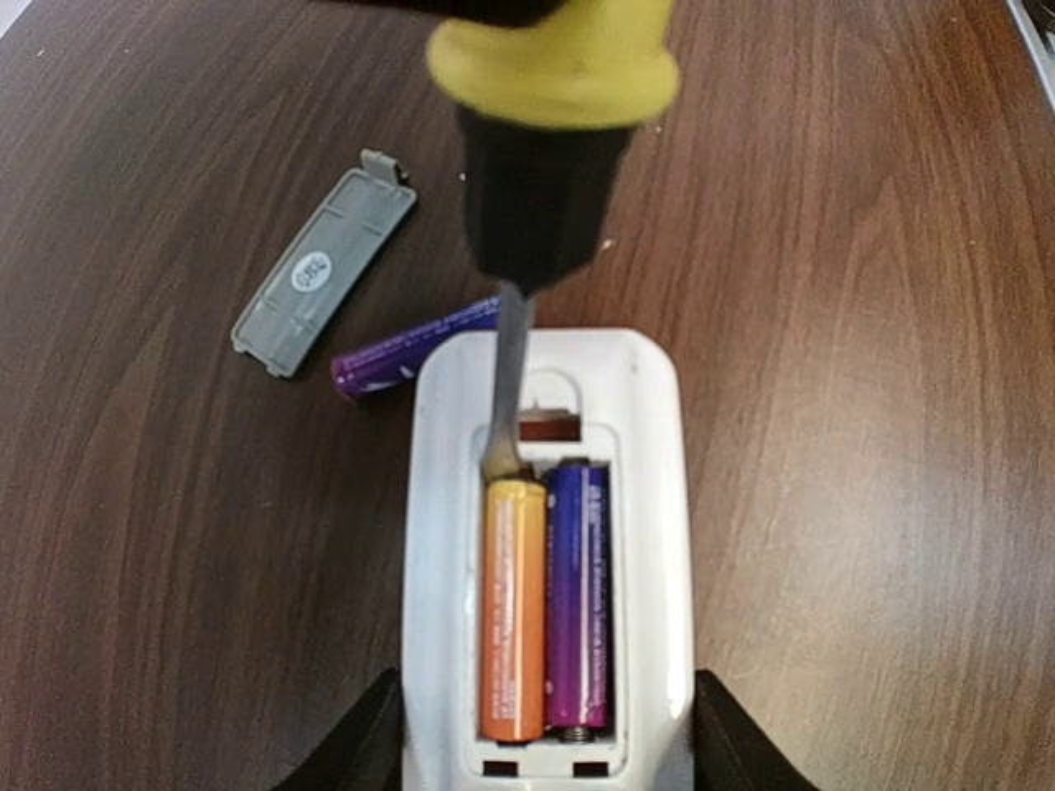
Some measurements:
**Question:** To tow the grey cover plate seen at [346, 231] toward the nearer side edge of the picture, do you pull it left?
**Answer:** yes

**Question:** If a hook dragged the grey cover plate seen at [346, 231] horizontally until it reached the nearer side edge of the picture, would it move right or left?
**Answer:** left

